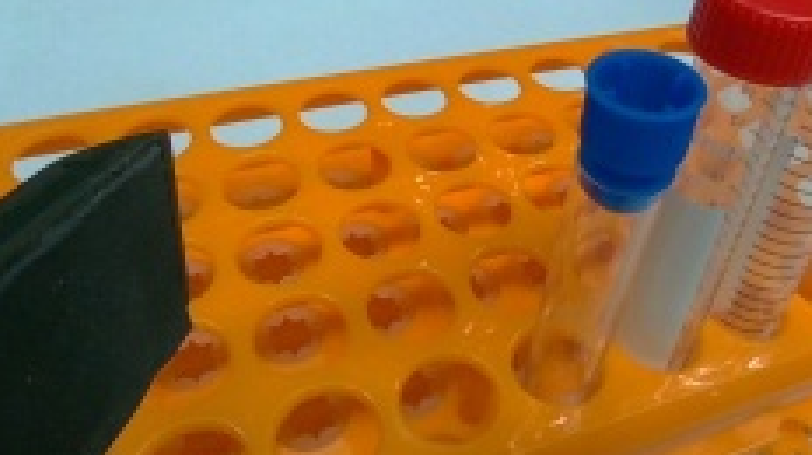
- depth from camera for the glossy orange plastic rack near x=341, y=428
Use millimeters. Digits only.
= 139
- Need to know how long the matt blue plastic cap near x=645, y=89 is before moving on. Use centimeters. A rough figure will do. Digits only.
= 2
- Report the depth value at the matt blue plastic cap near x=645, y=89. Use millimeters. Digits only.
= 105
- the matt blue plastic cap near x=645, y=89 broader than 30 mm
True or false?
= false
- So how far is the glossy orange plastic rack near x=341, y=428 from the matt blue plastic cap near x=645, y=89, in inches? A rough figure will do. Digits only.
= 3
